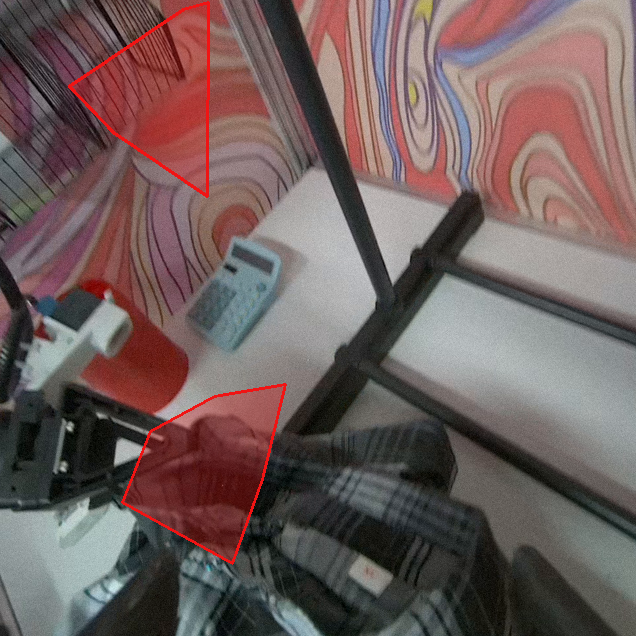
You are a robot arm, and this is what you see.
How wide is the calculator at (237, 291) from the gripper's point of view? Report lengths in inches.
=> 6.0
